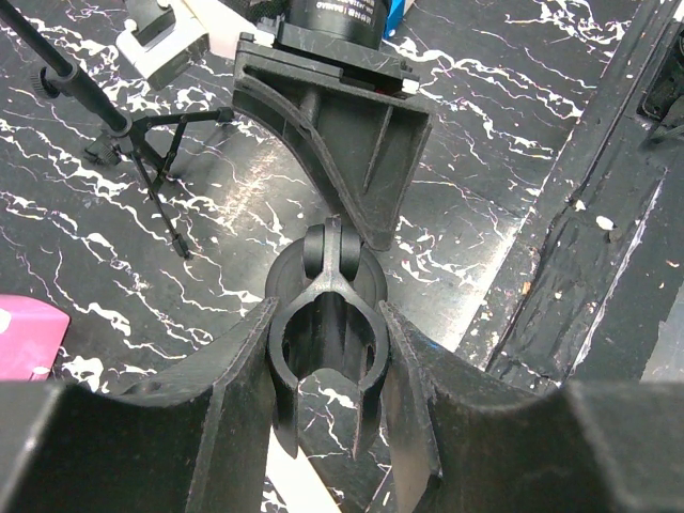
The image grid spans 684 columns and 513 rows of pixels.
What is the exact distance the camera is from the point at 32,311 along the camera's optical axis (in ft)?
1.238

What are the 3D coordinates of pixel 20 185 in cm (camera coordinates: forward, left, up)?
(44.8, 33.9, 8.1)

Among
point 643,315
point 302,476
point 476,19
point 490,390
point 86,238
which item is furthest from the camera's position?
point 476,19

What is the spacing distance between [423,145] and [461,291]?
0.217m

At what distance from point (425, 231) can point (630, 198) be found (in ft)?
0.696

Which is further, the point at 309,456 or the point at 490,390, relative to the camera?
the point at 309,456

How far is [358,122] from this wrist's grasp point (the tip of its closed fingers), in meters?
0.112

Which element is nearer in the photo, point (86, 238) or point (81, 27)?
point (86, 238)

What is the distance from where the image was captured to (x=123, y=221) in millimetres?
434

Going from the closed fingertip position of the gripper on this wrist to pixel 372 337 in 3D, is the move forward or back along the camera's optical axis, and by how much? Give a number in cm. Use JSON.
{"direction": "back", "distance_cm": 2.9}

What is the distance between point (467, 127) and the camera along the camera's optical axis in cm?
44.3

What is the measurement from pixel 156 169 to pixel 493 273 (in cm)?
35.0

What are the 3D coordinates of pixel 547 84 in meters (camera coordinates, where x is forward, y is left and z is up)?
(0.451, -0.233, 0.191)

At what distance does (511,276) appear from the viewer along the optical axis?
40.9cm

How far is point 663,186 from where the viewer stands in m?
0.420

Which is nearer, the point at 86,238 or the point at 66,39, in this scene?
the point at 86,238

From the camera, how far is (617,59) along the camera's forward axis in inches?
17.97

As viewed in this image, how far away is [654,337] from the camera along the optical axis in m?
0.386

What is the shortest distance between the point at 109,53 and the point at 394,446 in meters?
0.551

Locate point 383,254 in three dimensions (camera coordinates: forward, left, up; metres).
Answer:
(0.414, -0.048, 0.005)

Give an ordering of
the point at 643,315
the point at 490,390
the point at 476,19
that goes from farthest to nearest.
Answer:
the point at 476,19 > the point at 643,315 > the point at 490,390

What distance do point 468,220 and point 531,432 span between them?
15.78 inches

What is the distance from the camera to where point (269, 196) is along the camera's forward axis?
0.434 m

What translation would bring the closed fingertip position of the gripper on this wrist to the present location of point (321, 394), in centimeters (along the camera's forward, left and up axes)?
(23.7, 1.0, -10.6)

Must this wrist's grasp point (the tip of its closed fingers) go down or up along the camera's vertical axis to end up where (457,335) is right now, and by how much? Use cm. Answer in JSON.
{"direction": "down", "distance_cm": 5.3}

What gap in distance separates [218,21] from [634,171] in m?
0.429

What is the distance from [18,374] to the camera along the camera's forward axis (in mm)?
367
